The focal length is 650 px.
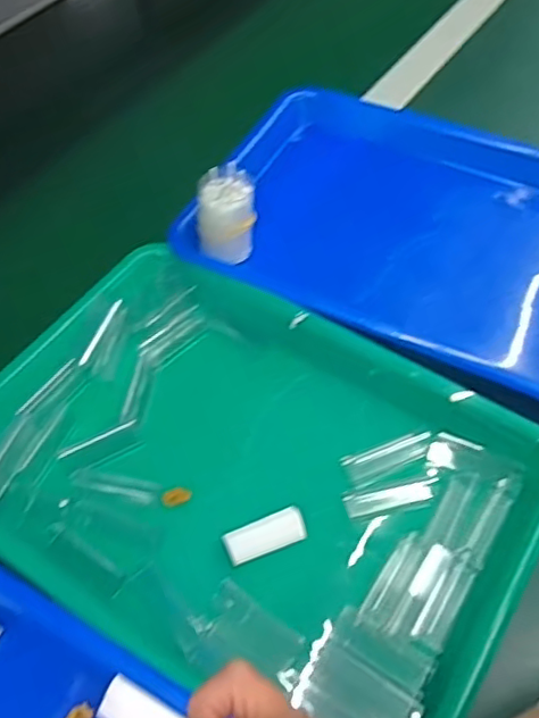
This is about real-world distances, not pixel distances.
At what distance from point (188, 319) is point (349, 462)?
152mm

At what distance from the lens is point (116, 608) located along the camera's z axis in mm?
333

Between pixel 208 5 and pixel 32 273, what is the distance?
47.9 cm

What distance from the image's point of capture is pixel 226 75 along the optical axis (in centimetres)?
102.8

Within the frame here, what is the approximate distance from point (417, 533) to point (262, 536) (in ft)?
0.310

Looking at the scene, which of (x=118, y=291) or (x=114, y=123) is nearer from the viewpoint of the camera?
(x=118, y=291)

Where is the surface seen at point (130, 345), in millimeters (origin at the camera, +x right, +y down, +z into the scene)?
(-99, -9, 452)

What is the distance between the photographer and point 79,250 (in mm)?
1028

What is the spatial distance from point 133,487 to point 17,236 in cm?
71.5

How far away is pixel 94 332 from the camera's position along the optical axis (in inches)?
17.78

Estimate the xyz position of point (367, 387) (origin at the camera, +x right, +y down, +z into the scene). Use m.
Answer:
(0.066, 0.021, 0.446)

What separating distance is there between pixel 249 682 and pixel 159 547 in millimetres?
162

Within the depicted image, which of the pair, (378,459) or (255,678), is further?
(378,459)

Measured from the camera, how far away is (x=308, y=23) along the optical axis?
98.0cm

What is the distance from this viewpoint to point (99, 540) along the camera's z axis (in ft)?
1.198

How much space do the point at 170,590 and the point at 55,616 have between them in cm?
6.4

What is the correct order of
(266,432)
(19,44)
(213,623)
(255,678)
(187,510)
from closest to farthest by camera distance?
1. (255,678)
2. (213,623)
3. (187,510)
4. (266,432)
5. (19,44)

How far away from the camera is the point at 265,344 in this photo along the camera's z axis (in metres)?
0.459

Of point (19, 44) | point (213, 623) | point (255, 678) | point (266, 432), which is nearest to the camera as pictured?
point (255, 678)

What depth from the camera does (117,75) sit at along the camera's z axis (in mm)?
1017

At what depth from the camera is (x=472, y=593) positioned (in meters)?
0.367

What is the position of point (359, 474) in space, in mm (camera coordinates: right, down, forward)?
(58, 75, 418)

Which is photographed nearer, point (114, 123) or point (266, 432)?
point (266, 432)
